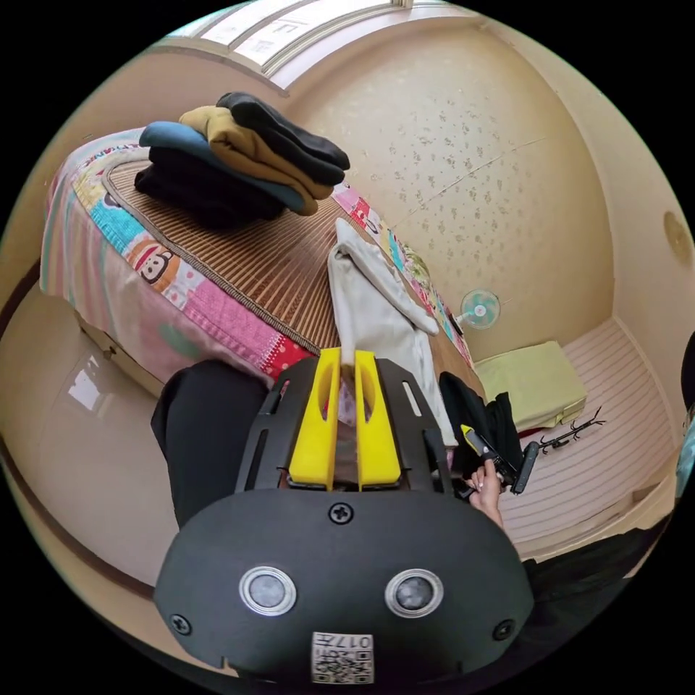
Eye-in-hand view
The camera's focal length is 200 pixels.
Find out if the surface at (446, 230) is farther than 4.3 feet from the camera
(yes/no) Yes.
From the viewpoint of this shot, is the surface at (491, 243) under 10 feet away? (yes/no) Yes.
Tell me which of the surface at (512, 377) and the surface at (183, 247) sits nearer to the lens. The surface at (183, 247).
What's the range from the camera to the surface at (217, 192)? 0.8 feet.
